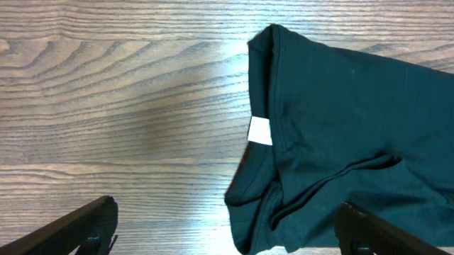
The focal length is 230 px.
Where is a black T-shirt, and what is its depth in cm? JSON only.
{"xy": [357, 106], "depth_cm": 24.3}
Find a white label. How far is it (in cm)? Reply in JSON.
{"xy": [259, 135], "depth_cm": 24.3}
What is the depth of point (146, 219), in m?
0.259
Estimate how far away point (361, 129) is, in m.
0.247
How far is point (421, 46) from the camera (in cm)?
24.0
